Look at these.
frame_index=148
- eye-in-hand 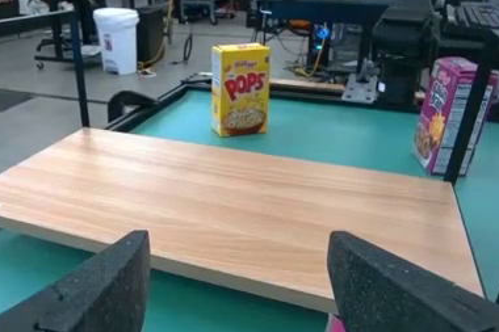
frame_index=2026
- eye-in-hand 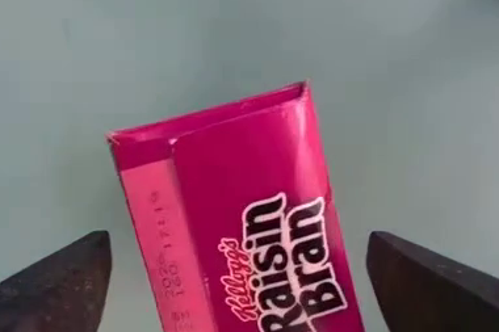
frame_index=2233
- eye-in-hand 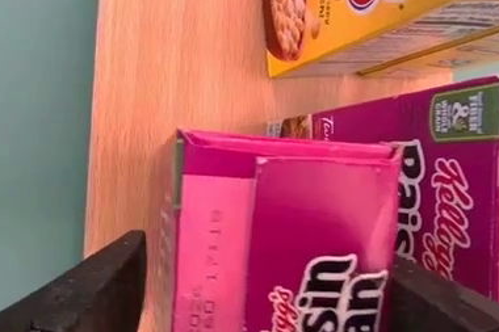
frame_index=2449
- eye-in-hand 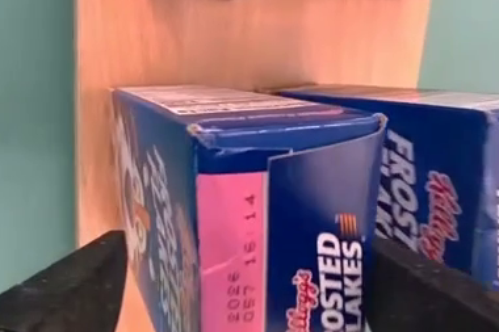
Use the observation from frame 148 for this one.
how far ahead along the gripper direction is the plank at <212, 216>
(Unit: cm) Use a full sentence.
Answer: Counting only the direction the gripper points, the plank at <212, 216> is ahead of the jaw tips by 21.1 cm.
